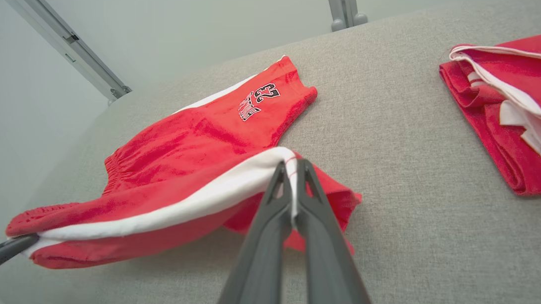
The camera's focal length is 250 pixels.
Q: Is the distance from the camera to the surface at 187,102 greater than the distance to the surface at 220,175? Answer yes or no.
A: Yes.
Q: What's the 3D distance the surface at 397,294 to the surface at 408,143, in metres?
A: A straight line from the surface at 397,294 to the surface at 408,143 would be 0.129 m long.
Q: Order the surface at 408,143 and the surface at 404,63 by distance to the camera: which is closest?
A: Between the surface at 404,63 and the surface at 408,143, the nearer to the camera turns out to be the surface at 408,143.
Q: Less than 0.4 m between the lens and the surface at 271,25? Answer yes or no.
A: No.
Q: For the surface at 74,91 and the surface at 397,294, whose distance to the camera is larger?
A: Of the surface at 74,91 and the surface at 397,294, the one farther from the camera is the surface at 74,91.
